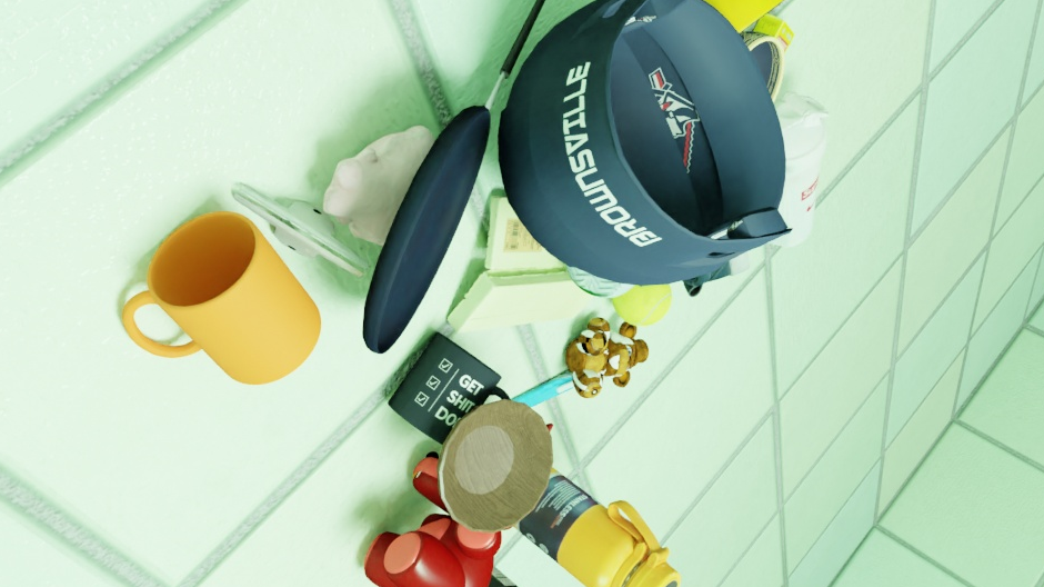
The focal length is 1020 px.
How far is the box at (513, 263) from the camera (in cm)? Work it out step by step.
Opposite edges: (459, 301), (597, 301)
Real size ≈ 13.1 cm
Size in pixels = 597 − 459 = 138 px
Distance = focal length × real size / size in pixels = 1020 × 13.1 / 138 = 96.8 cm
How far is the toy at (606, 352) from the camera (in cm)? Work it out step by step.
Opposite edges: (564, 357), (648, 357)
Real size ≈ 9.2 cm
Size in pixels = 648 − 564 = 84 px
Distance = focal length × real size / size in pixels = 1020 × 9.2 / 84 = 111.7 cm
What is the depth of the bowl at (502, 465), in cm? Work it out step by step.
Opposite edges: (496, 400), (496, 532)
Real size ≈ 11.5 cm
Size in pixels = 532 − 400 = 132 px
Distance = focal length × real size / size in pixels = 1020 × 11.5 / 132 = 88.9 cm
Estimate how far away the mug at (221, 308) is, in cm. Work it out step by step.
Opposite edges: (152, 256), (314, 349)
Real size ≈ 12.4 cm
Size in pixels = √((314 − 152)² + (349 − 256)²) = 187 px
Distance = focal length × real size / size in pixels = 1020 × 12.4 / 187 = 67.6 cm
